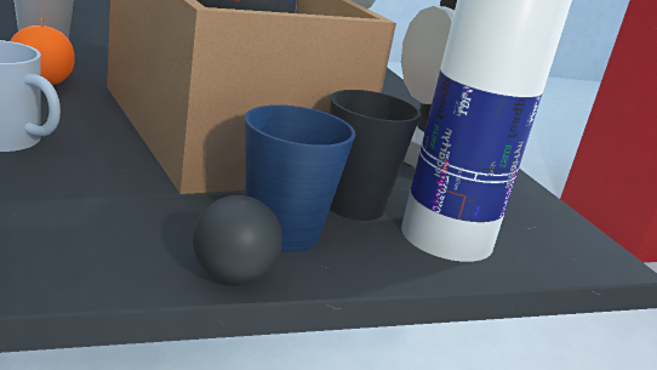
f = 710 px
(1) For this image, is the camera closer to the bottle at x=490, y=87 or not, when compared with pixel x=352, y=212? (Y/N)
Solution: Y
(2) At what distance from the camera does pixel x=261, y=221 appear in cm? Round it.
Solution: 51
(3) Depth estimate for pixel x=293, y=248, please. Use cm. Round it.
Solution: 60
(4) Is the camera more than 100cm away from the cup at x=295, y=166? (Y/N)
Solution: N
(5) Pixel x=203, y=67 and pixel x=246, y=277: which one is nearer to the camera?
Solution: pixel x=246, y=277
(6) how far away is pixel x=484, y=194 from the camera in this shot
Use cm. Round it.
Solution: 61
